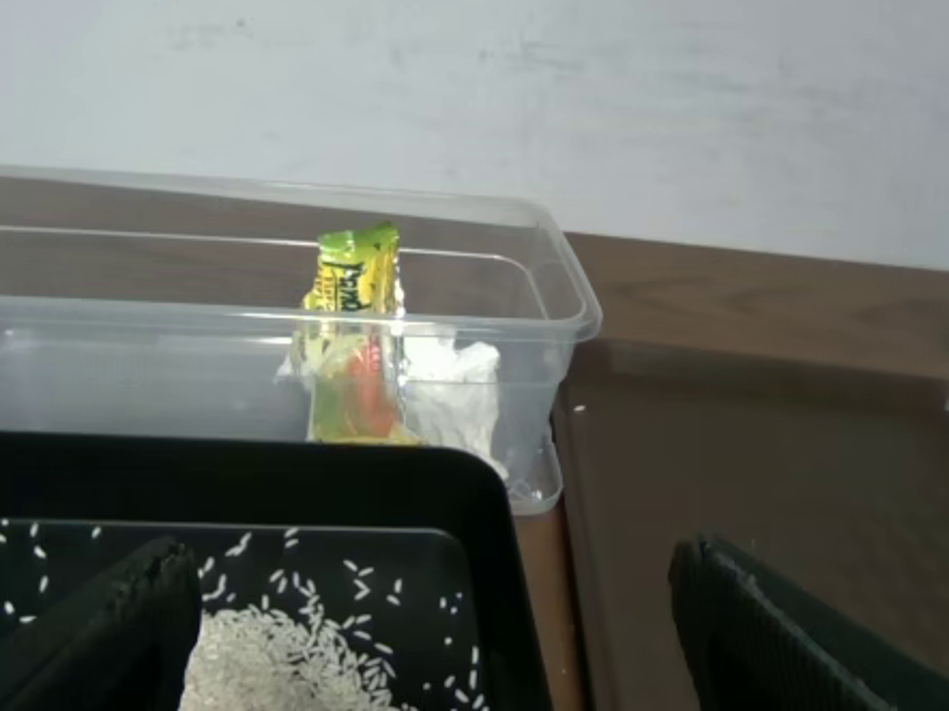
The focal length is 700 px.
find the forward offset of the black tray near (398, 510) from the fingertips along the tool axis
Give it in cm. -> 16.5 centimetres
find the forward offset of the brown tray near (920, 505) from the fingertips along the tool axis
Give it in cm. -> 20.7 centimetres
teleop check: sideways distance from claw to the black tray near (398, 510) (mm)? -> left by 14 millimetres
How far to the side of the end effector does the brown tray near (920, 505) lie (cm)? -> right by 25.1 centimetres
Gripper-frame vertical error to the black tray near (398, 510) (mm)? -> down by 132 millimetres
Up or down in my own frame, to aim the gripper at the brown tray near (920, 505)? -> down
